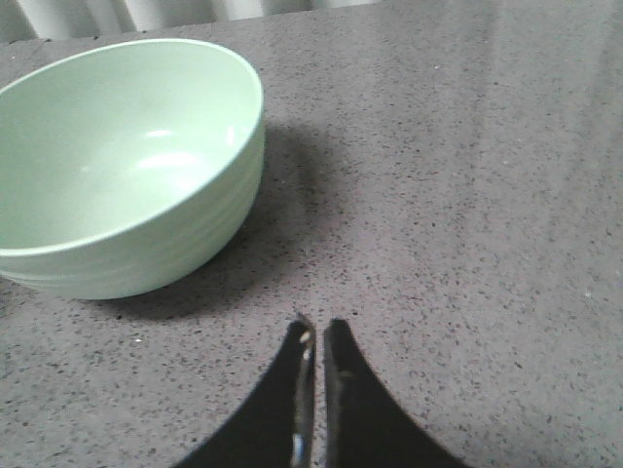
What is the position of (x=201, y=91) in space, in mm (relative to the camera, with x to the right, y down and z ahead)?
(-81, -95, 343)

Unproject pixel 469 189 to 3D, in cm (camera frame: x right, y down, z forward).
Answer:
(10.7, -2.4, 33.2)

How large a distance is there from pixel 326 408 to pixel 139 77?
0.321 m

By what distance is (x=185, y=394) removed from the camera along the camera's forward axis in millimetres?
257

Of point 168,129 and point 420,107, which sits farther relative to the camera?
point 420,107

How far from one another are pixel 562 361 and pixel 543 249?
73mm

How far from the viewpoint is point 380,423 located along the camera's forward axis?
73mm

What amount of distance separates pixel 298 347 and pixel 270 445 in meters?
0.031

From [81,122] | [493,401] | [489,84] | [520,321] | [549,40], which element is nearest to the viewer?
[493,401]

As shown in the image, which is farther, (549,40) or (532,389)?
(549,40)

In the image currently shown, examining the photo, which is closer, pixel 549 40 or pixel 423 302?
pixel 423 302

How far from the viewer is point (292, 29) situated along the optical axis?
0.541m

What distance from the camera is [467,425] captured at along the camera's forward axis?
227 millimetres

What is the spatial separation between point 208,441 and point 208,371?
20.6 centimetres

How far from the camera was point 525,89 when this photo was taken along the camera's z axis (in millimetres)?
403

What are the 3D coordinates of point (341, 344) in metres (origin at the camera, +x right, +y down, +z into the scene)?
(0.005, 0.025, 0.098)

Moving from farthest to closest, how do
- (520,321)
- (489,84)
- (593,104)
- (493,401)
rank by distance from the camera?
(489,84) → (593,104) → (520,321) → (493,401)

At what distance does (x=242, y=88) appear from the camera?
30.4cm

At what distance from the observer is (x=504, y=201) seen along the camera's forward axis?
32.1cm

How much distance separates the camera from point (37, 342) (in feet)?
0.957

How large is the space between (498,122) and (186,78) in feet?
0.792

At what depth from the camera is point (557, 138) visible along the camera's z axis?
1.167 feet

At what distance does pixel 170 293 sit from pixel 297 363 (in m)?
0.231
